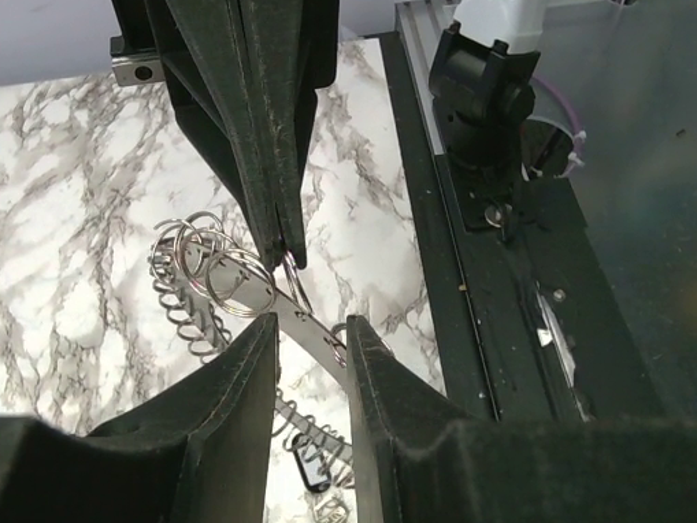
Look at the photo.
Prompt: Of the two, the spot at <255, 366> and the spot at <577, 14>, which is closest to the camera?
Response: The spot at <255, 366>

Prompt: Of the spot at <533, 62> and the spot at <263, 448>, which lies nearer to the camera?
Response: The spot at <263, 448>

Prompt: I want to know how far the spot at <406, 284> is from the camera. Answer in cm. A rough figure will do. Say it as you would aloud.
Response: Fifty centimetres

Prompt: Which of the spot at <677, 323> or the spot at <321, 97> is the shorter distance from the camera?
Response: The spot at <677, 323>

